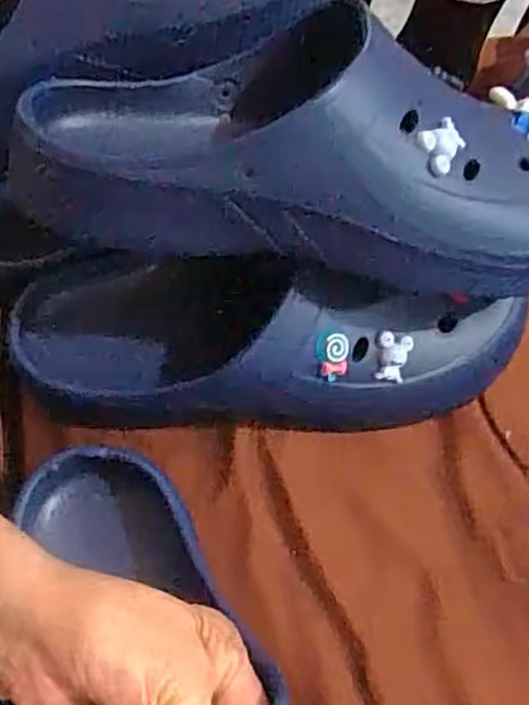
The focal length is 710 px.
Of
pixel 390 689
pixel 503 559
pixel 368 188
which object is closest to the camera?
pixel 368 188

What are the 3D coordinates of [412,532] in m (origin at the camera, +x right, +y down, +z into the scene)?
(0.073, 0.093, 0.377)

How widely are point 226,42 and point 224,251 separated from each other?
0.377 ft

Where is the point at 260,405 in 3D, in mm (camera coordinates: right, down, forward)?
(-4, 28, 377)

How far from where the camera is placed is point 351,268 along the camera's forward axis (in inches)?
13.07

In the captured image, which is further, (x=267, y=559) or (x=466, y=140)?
(x=267, y=559)

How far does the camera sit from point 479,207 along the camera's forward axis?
0.33m

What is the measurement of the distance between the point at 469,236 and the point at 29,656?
249mm

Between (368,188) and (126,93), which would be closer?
(368,188)

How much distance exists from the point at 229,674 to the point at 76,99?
0.26 metres

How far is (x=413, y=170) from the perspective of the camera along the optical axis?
0.31 meters

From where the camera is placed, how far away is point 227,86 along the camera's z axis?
0.36m

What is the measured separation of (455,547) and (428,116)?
213 mm

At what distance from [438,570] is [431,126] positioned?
0.706 feet

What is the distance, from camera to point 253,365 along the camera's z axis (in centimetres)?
34.7

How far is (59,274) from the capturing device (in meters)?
0.38

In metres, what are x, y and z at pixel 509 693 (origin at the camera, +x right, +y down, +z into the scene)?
(0.113, 0.162, 0.353)

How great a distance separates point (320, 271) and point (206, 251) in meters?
0.05

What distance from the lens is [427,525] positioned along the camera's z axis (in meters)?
0.38

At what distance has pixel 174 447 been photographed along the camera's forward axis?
0.38m

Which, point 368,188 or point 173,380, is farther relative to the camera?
point 173,380

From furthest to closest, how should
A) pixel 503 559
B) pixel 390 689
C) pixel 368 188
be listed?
pixel 503 559
pixel 390 689
pixel 368 188

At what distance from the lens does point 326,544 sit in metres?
0.37
